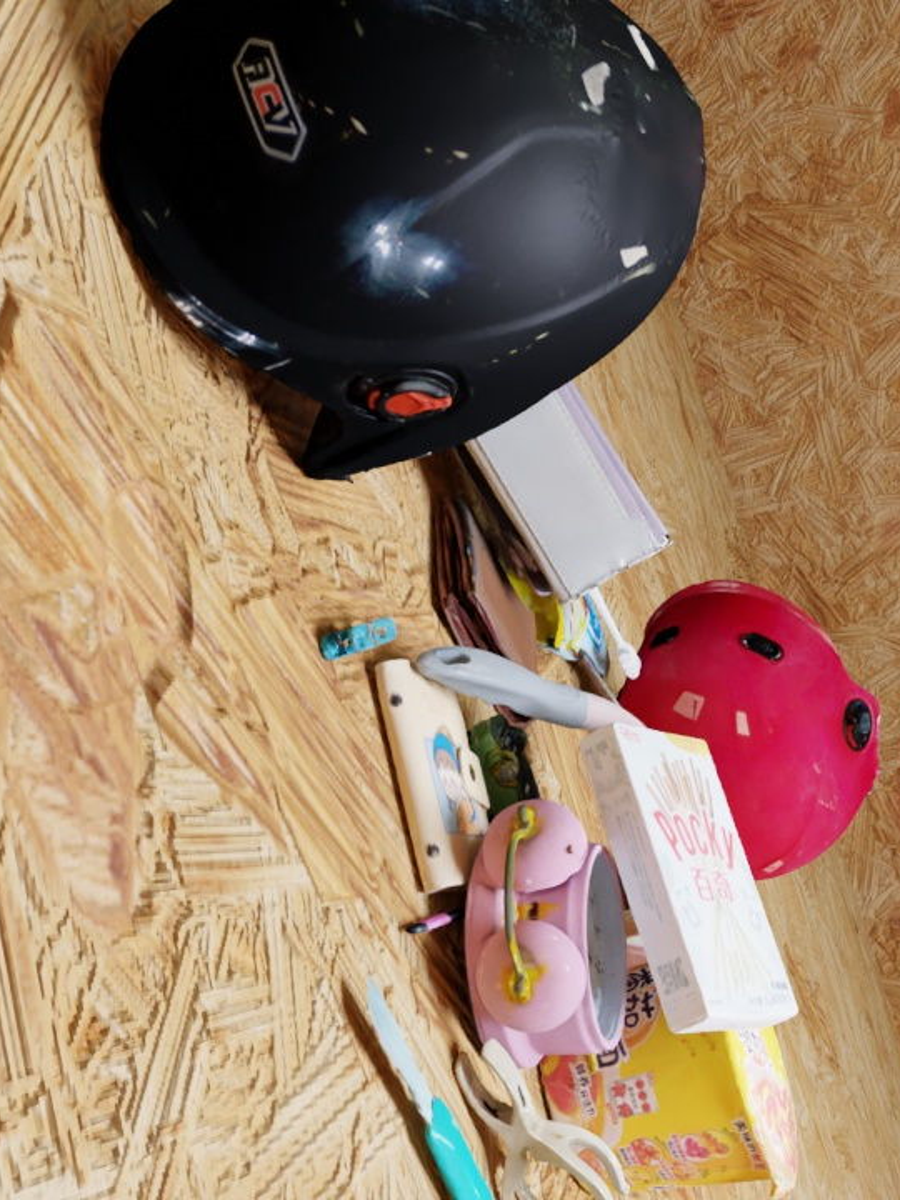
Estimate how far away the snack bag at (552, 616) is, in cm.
113.6
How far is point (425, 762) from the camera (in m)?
0.763
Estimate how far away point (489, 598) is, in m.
0.938
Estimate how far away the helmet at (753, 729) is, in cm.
116.7
